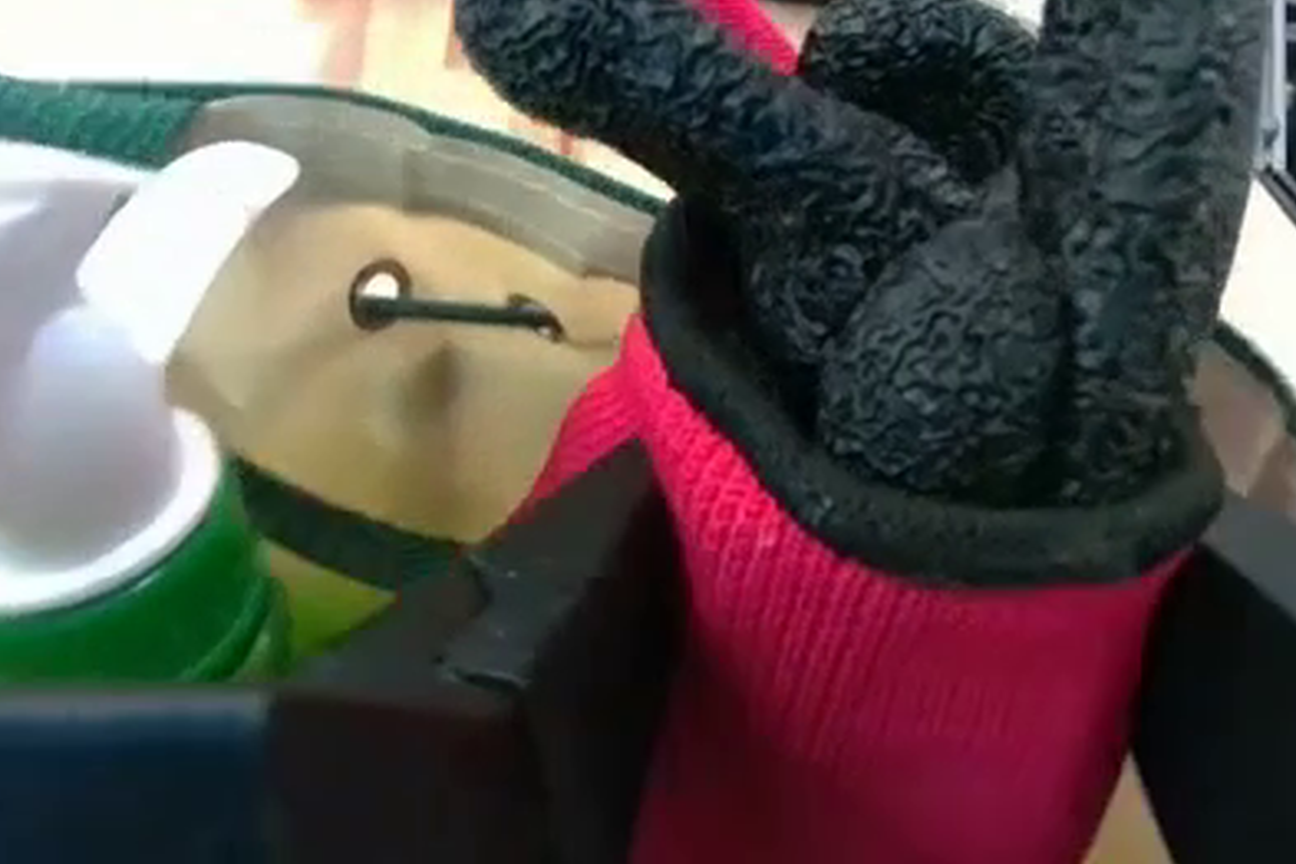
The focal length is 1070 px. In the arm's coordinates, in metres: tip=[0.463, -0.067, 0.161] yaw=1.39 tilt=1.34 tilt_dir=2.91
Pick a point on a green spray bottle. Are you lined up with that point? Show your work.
Green spray bottle: at (64, 519)
Where the gripper would land if it went straight down: (879, 468)
Offset right in the picture: about -0.076 m
Offset up in the picture: about -0.011 m
Picture right, in the arm's axes = (cos(yaw), sin(yaw)) = (cos(1.39), sin(1.39)) = (0.180, 0.984)
Picture up, in the arm's axes = (-sin(yaw), cos(yaw)) = (-0.984, 0.180)
Move = offset right * picture right + offset up * picture up = -0.076 * (0.180, 0.984) + (-0.011) * (-0.984, 0.180) = (-0.003, -0.077) m
Goal = tip + move = (0.463, -0.067) + (-0.003, -0.077) = (0.460, -0.144) m
Distance to move = sqrt((-0.003)^2 + (-0.077)^2) = 0.077 m
Lined up (within 0.02 m)? 0.077 >= 0.02, so no
